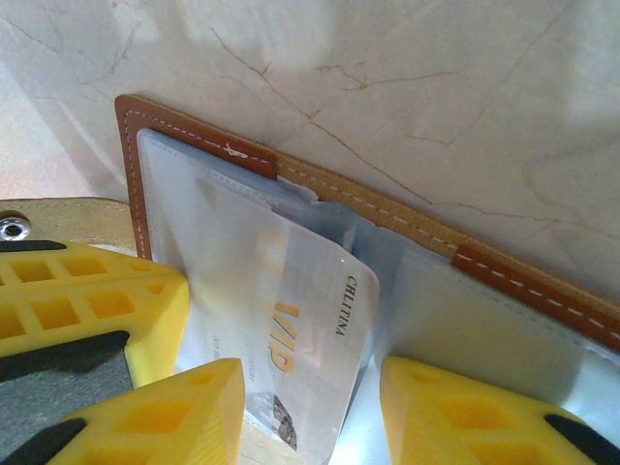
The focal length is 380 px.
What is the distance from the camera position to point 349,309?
8.5cm

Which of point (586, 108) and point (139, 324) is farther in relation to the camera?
point (139, 324)

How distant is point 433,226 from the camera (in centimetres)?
7.3

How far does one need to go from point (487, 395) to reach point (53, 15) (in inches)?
6.00

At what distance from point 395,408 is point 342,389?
0.071 feet

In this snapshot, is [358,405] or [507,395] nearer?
[507,395]

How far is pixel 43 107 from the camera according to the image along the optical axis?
143mm

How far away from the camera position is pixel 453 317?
2.94 inches

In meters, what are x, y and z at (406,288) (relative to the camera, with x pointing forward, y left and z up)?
(0.078, -0.021, -0.011)

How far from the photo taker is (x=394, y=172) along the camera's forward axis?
75mm

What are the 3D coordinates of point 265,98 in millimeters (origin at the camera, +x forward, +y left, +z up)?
(85, 9, 30)

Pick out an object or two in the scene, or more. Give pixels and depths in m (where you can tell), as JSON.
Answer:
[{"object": "metal snap", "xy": [12, 228]}, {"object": "pale credit card", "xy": [320, 328], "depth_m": 0.093}]

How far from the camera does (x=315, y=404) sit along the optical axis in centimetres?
10.7

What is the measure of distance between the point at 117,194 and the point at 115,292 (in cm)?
5.4

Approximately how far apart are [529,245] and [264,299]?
2.44 inches

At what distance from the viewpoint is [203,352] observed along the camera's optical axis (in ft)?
0.431

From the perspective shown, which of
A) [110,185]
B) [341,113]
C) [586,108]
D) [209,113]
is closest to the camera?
[586,108]

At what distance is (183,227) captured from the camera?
0.358ft
